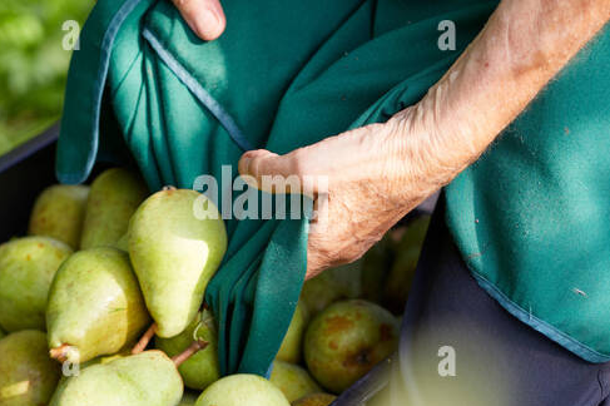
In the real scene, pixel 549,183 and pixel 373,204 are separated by 10 cm, point to point.
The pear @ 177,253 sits 137 cm from the camera.
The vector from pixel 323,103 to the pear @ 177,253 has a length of 13 cm.
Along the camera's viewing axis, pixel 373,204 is 133 cm out.
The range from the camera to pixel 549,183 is 131 cm.
